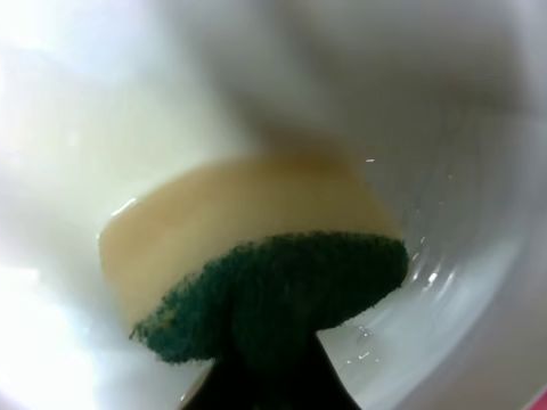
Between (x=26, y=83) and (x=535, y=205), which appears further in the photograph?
(x=535, y=205)

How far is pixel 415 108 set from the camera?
82 millimetres

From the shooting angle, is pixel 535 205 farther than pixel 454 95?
Yes

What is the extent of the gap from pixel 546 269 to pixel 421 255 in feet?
0.17

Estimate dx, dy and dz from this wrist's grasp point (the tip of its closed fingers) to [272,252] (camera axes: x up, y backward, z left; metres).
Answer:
(0.025, 0.021, 0.000)

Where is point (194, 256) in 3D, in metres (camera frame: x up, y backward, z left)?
(-0.011, -0.075, 0.016)

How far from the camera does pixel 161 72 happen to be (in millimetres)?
66

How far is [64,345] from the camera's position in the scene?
0.265 feet

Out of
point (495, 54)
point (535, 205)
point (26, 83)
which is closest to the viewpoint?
point (26, 83)

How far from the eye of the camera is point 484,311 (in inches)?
4.47

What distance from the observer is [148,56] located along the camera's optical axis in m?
0.06

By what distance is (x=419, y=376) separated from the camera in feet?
0.37

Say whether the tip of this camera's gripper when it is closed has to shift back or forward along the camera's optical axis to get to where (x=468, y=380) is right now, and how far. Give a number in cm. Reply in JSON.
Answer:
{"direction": "forward", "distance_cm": 2.2}

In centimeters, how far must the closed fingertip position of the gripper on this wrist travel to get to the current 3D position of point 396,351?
4.0

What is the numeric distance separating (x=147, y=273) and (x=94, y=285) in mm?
12

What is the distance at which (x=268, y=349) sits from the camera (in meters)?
0.07

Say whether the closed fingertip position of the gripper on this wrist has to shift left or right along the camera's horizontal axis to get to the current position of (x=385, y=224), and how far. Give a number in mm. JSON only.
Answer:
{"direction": "right", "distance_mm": 28}

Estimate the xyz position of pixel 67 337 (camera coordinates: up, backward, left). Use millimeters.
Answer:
(-29, -81, 45)

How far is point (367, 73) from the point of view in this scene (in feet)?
0.25

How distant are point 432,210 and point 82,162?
8.2cm

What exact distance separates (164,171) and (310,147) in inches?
1.21

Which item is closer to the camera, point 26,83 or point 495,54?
point 26,83

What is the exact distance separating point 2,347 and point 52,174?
0.04 metres

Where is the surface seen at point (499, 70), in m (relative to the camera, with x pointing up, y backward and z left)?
(0.031, -0.084, -0.052)

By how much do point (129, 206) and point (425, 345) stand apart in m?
0.09

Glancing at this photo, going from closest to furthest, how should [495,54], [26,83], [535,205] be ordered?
[26,83] < [495,54] < [535,205]

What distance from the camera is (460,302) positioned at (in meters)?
0.11
